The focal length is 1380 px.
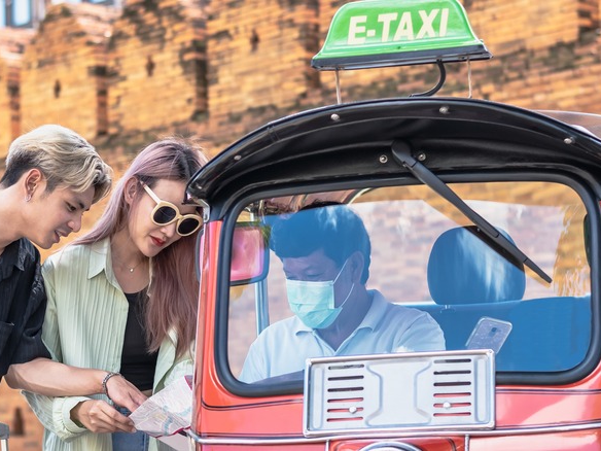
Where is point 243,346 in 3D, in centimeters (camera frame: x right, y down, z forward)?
(-16, 34, 383)

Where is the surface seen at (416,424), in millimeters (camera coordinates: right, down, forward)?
(286, 492, 3403)

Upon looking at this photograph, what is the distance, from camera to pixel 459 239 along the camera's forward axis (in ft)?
12.4

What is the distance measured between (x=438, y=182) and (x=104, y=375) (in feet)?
4.38

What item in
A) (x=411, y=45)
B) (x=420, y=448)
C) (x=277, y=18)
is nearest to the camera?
(x=420, y=448)

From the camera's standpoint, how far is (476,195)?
3724mm

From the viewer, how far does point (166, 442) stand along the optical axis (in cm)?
424

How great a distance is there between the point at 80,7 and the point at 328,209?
32.7ft

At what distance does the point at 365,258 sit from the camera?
3.79 metres

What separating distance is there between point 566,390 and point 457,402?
0.27 meters

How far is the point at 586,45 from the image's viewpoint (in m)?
9.33

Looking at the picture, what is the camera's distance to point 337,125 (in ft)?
12.1

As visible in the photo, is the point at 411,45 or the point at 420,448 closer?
the point at 420,448

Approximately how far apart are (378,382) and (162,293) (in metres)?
1.31

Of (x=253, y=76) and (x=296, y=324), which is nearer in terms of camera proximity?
(x=296, y=324)

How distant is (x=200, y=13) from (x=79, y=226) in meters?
8.01

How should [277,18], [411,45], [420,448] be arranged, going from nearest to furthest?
1. [420,448]
2. [411,45]
3. [277,18]

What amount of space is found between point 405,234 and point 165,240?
3.26 ft

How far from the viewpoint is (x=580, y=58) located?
936 cm

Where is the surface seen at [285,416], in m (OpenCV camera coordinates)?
(-0.04, 0.49, 3.56)

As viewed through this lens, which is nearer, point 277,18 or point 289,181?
point 289,181

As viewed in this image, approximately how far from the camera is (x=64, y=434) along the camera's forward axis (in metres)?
4.46

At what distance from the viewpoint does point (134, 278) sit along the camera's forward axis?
4714 millimetres
